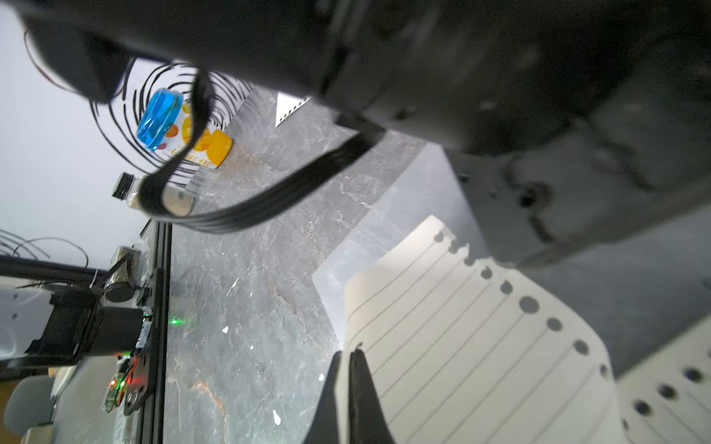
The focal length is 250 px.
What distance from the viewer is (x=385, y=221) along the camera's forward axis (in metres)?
0.190

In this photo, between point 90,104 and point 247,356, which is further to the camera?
point 90,104

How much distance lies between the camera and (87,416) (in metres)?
0.443

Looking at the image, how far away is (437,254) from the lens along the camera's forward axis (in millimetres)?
156

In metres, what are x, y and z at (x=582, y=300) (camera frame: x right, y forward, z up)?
(0.105, 0.111, -0.033)

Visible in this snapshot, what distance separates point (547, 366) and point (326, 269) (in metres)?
0.150

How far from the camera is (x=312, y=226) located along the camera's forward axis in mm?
240

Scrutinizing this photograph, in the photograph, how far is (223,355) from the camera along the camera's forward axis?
0.262 m

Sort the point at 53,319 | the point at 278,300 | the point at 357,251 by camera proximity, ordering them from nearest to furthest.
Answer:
1. the point at 357,251
2. the point at 278,300
3. the point at 53,319

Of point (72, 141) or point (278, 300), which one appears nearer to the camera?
point (278, 300)

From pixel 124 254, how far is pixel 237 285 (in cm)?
39.6

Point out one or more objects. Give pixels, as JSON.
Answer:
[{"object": "thin cream-white lined paper page", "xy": [461, 345]}]

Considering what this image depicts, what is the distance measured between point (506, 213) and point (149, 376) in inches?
17.56

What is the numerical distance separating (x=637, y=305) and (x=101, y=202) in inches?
31.17

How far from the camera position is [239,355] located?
0.247 m

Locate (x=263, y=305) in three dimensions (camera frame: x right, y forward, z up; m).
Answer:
(-0.085, 0.248, -0.078)

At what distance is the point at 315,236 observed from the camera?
23.2 cm

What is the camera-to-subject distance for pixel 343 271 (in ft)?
0.656
